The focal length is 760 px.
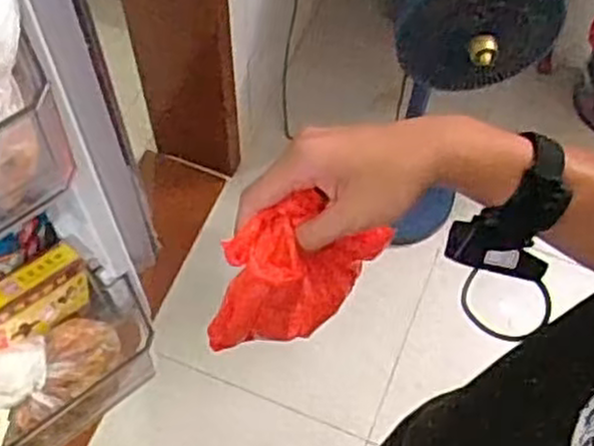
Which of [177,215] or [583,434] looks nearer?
[583,434]

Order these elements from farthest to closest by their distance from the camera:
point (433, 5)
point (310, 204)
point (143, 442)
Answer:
point (143, 442) → point (433, 5) → point (310, 204)

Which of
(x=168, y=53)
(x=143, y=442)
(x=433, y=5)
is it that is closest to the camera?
(x=433, y=5)

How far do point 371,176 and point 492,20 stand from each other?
918 mm

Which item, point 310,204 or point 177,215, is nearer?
point 310,204

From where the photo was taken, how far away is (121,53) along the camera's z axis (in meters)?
2.62

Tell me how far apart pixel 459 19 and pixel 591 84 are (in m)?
1.09

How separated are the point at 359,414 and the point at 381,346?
176 mm

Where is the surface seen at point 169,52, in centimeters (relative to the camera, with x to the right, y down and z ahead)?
(-35.5, -47.3, 214.4)

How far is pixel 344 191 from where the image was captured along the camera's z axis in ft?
1.68

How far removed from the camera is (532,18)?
52.25 inches

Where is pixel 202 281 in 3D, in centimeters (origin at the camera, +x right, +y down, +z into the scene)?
(-26.7, 16.6, 214.4)

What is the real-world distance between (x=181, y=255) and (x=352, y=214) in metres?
1.72

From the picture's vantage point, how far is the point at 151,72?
219.4 cm

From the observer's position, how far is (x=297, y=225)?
0.54 m

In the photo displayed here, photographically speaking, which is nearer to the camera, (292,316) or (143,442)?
(292,316)

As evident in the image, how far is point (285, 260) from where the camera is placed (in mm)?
532

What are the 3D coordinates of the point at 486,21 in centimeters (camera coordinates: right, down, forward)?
(32.2, -34.2, 131.7)

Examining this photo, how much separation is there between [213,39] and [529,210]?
1.73 meters

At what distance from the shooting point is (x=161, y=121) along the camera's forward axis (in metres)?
2.36

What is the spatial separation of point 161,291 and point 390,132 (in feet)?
5.72

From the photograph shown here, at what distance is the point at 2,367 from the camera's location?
18.71 inches

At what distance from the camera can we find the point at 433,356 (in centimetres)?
188.8
